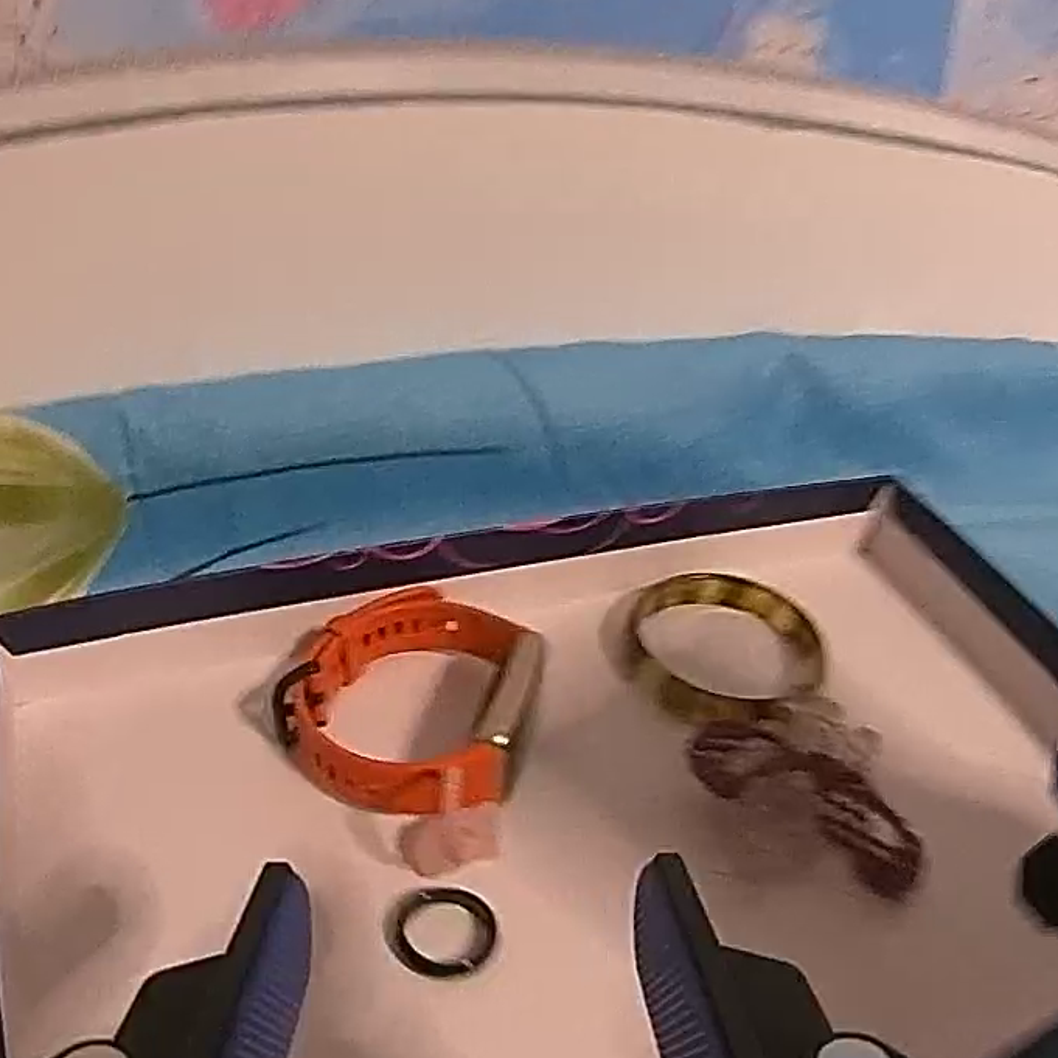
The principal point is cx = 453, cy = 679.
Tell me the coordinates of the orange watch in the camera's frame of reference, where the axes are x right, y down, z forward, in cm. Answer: -1.8, -0.4, 26.3
